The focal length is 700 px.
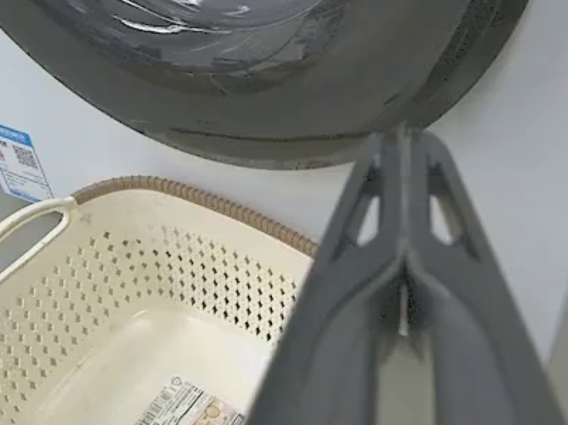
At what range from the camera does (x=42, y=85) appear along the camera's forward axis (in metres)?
0.649

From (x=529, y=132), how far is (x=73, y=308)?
44.6 cm

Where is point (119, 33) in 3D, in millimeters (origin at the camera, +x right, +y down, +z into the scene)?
(-119, -131, 510)

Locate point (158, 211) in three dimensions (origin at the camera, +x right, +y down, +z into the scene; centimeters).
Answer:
(-11.2, -0.2, 65.3)

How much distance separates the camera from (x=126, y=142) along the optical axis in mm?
648

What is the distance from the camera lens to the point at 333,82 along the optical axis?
42.8 centimetres

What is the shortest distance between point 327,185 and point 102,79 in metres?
0.189

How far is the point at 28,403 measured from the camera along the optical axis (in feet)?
2.124

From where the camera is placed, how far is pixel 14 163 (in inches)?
30.22

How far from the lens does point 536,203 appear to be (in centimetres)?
46.3

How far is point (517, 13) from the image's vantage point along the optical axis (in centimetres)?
32.7

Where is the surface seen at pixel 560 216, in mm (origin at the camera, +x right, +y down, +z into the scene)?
(190, 4, 461)

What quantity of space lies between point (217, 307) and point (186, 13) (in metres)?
0.302

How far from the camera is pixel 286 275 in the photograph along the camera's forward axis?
0.608 meters

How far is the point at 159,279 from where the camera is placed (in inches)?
27.87

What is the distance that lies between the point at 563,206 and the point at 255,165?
0.220 meters
